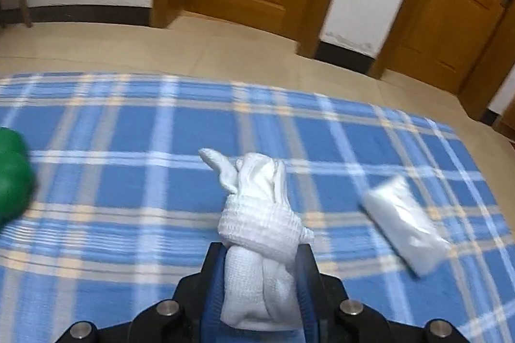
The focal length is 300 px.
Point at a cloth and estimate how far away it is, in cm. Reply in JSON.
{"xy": [260, 230], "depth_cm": 10.8}
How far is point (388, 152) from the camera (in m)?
0.262
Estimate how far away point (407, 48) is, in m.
1.692
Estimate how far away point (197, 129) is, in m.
0.227
